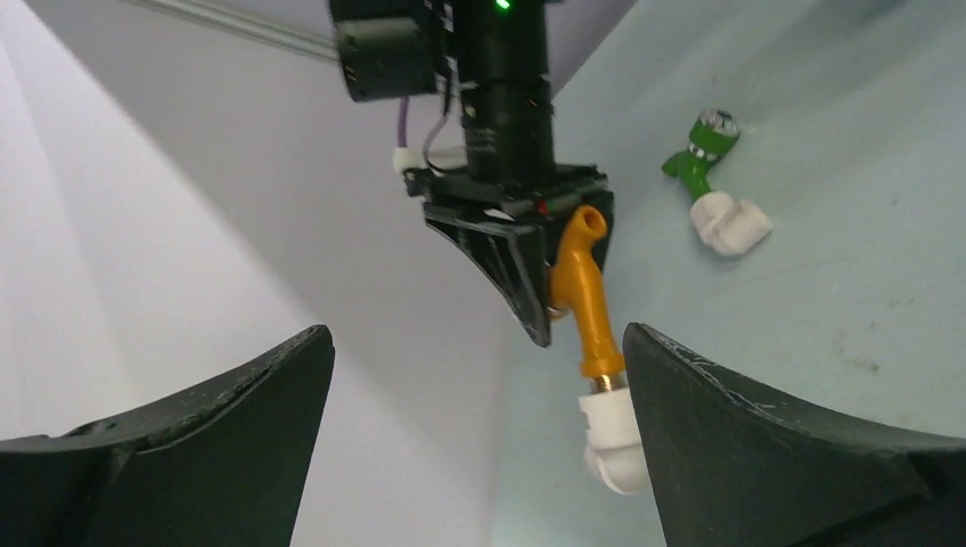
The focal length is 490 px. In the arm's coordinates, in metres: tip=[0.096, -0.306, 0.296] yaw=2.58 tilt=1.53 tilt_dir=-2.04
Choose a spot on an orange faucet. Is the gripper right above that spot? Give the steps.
Orange faucet: at (574, 274)
Where the gripper would land: right of the image
Offset right in the image ~ -0.075 m
Offset up in the image ~ 0.091 m
Image right, in the arm's axes = (cos(yaw), sin(yaw)) = (cos(2.58), sin(2.58)) = (-0.846, 0.533)
Image up, in the arm's axes = (-sin(yaw), cos(yaw)) = (-0.533, -0.846)
Move = offset right * image right + offset up * image up = -0.075 * (-0.846, 0.533) + 0.091 * (-0.533, -0.846) = (0.015, -0.117) m
Goal = tip + move = (0.096, -0.306) + (0.015, -0.117) = (0.111, -0.423) m
Distance to move = sqrt(0.015**2 + (-0.117)**2) = 0.118 m
Lined up (within 0.02 m)? 0.118 >= 0.02, so no
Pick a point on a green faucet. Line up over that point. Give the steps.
Green faucet: at (715, 131)
Where the gripper would land: right of the image
Offset right in the image ~ -0.062 m
Offset up in the image ~ 0.271 m
Image right, in the arm's axes = (cos(yaw), sin(yaw)) = (cos(2.58), sin(2.58)) = (-0.846, 0.533)
Image up, in the arm's axes = (-sin(yaw), cos(yaw)) = (-0.533, -0.846)
Move = offset right * image right + offset up * image up = -0.062 * (-0.846, 0.533) + 0.271 * (-0.533, -0.846) = (-0.092, -0.262) m
Goal = tip + move = (0.096, -0.306) + (-0.092, -0.262) = (0.004, -0.568) m
Distance to move = sqrt((-0.092)**2 + (-0.262)**2) = 0.278 m
Lined up before the move (within 0.02 m)? 0.278 >= 0.02, so no
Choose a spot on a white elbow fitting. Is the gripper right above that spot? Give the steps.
White elbow fitting: at (615, 460)
Where the gripper would land: right of the image
Offset right in the image ~ -0.099 m
Offset up in the image ~ -0.007 m
Image right, in the arm's axes = (cos(yaw), sin(yaw)) = (cos(2.58), sin(2.58)) = (-0.846, 0.533)
Image up, in the arm's axes = (-sin(yaw), cos(yaw)) = (-0.533, -0.846)
Move = offset right * image right + offset up * image up = -0.099 * (-0.846, 0.533) + (-0.007) * (-0.533, -0.846) = (0.087, -0.047) m
Goal = tip + move = (0.096, -0.306) + (0.087, -0.047) = (0.183, -0.353) m
Distance to move = sqrt(0.087**2 + (-0.047)**2) = 0.099 m
Lined up (within 0.02 m)? 0.099 >= 0.02, so no
